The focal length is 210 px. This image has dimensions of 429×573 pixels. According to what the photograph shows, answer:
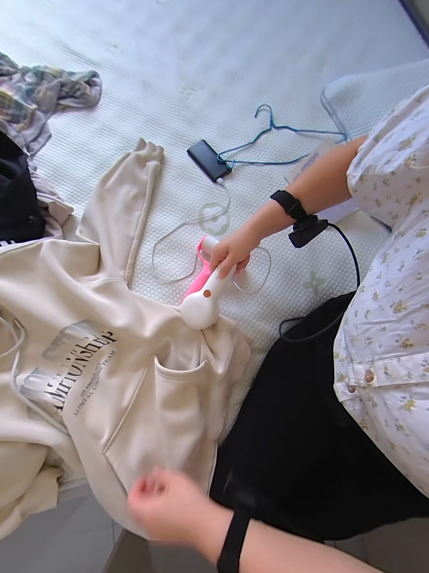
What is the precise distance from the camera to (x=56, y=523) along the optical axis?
116.0 centimetres

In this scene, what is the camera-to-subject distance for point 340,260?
56.1 cm

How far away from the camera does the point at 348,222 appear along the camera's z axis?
590 millimetres

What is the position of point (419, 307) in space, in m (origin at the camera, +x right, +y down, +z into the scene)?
(0.196, 0.020, 0.202)

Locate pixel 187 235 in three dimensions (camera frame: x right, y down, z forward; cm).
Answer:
(-7.5, -14.2, 58.5)

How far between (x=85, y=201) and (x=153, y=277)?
0.32 metres

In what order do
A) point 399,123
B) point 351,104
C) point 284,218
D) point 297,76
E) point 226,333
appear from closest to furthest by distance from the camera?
point 399,123 < point 284,218 < point 226,333 < point 351,104 < point 297,76

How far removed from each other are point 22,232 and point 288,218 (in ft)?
1.93

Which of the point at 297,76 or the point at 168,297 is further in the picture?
the point at 297,76

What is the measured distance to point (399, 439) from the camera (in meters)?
0.21

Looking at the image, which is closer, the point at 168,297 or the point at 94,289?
the point at 94,289

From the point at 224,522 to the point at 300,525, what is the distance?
0.840 ft

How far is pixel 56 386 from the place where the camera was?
0.41 m

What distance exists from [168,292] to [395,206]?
45.2 centimetres

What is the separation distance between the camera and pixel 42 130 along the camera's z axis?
0.68m

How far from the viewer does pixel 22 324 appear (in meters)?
0.43

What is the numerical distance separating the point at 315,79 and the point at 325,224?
2.089ft

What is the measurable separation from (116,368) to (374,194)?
52.7 cm

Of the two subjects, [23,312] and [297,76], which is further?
[297,76]

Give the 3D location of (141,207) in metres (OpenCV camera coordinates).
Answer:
(-0.205, -0.222, 0.594)

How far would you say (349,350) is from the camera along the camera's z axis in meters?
0.28

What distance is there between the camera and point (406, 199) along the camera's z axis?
0.745ft

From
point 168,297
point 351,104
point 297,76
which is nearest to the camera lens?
point 168,297
